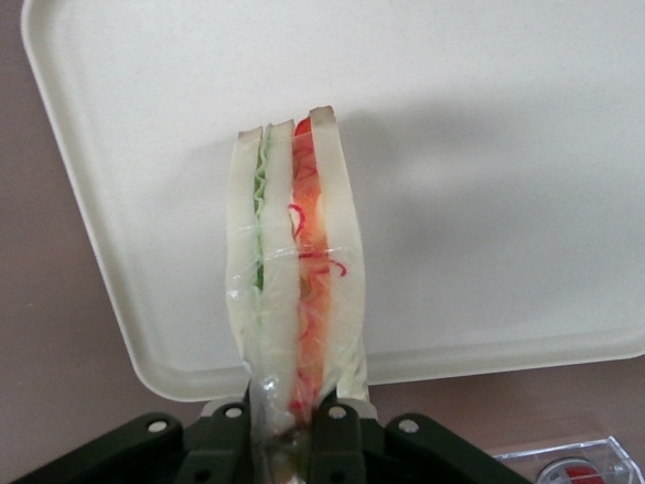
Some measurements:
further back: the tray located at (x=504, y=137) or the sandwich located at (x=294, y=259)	tray
